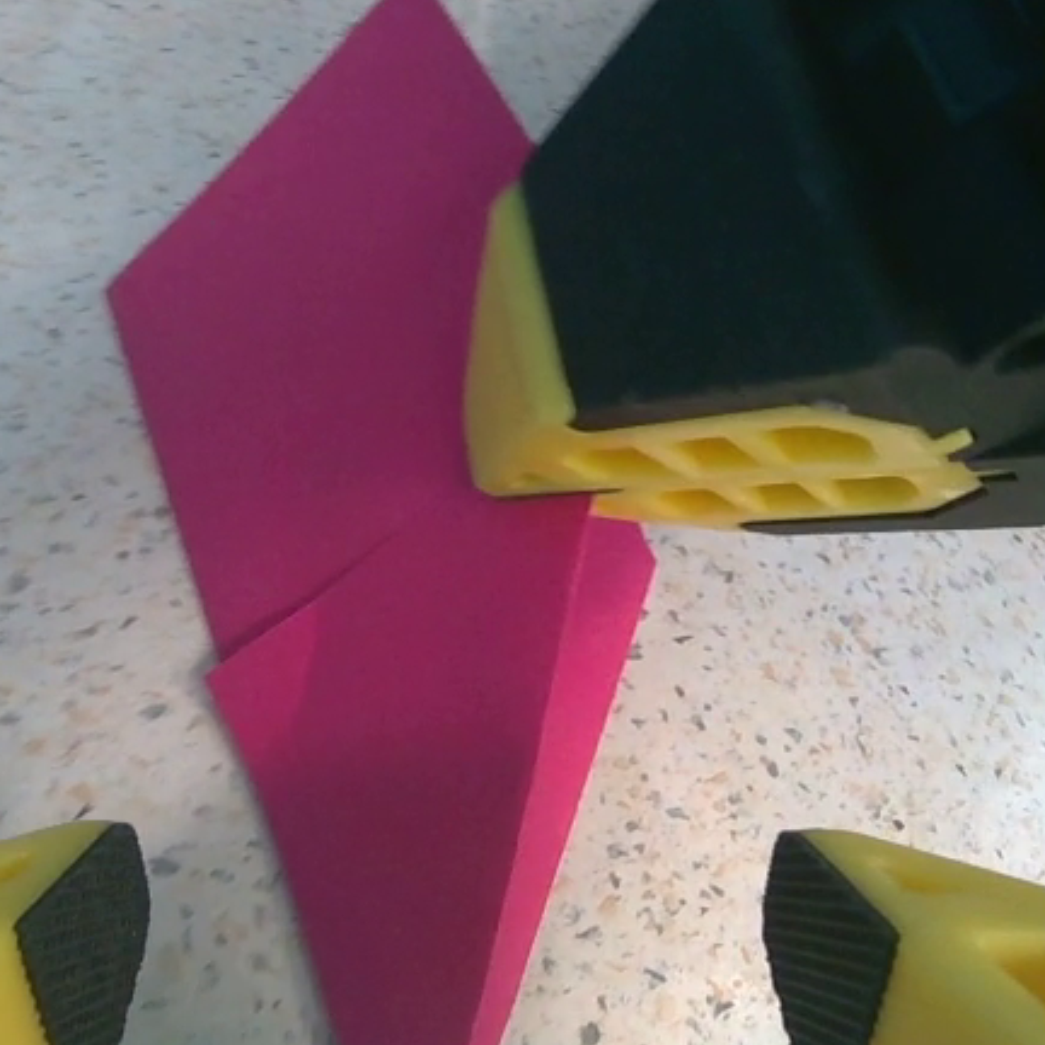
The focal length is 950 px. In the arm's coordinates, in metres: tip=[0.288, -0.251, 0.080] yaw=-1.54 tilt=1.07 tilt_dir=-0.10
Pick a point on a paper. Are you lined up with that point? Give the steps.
Paper: at (424, 637)
Spot straight below the gripper: (365, 965)
Gap right in the image ≈ 0.003 m
Gap up in the image ≈ 0.043 m
Image right, in the arm's axes = (cos(yaw), sin(yaw)) = (cos(-1.54), sin(-1.54)) = (0.031, -1.000)
Image up, in the arm's axes = (-sin(yaw), cos(yaw)) = (1.000, 0.031)
Move = gap right · image right + gap up · image up = 0.003 · (0.031, -1.000) + 0.043 · (1.000, 0.031) = (0.043, -0.002) m
New position = tip + move = (0.288, -0.251) + (0.043, -0.002) = (0.331, -0.253) m
Distance to move = √(0.043² + (-0.002)²) = 0.043 m
Lined up (within 0.02 m)? 0.043 ≥ 0.02, so no
